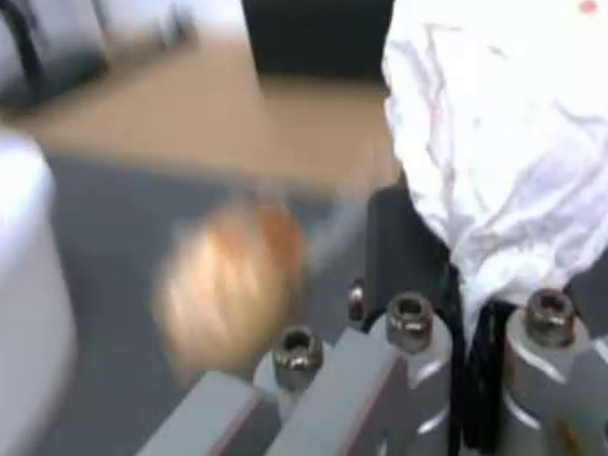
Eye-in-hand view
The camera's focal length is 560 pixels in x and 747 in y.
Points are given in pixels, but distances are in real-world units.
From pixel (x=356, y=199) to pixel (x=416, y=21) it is 31.4 cm.
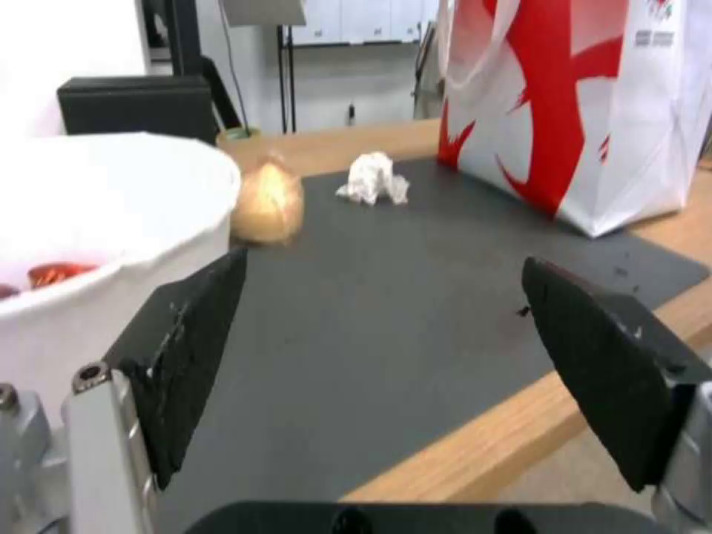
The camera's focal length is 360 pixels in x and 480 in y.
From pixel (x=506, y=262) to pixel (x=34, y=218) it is 41.4 cm.
